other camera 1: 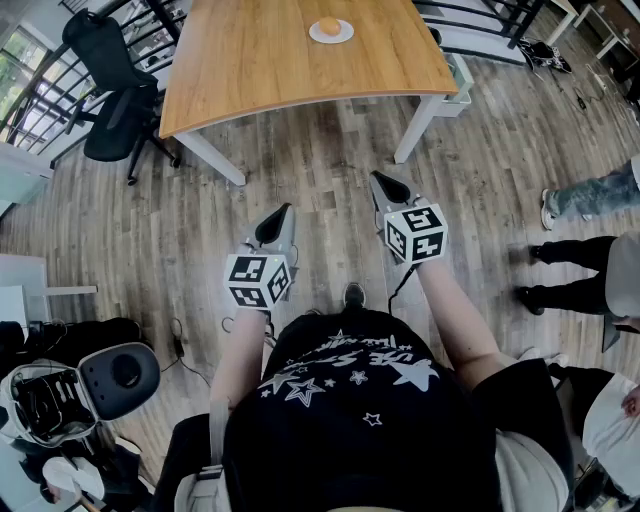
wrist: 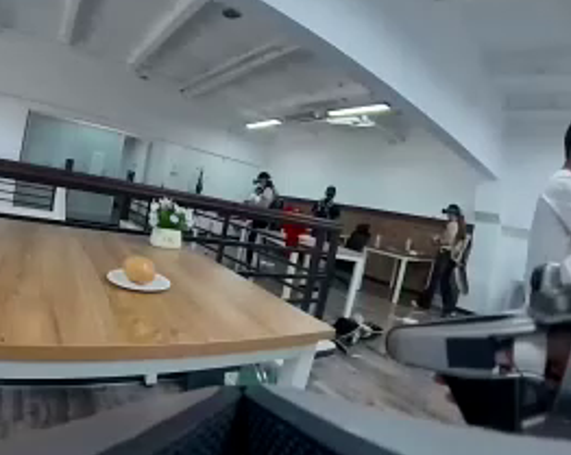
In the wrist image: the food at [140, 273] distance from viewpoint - 0.68 meters
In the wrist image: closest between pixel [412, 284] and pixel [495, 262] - pixel [495, 262]
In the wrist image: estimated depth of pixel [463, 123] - 3.35 meters
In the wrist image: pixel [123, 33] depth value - 4.57 meters
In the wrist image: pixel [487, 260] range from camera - 4.39 meters
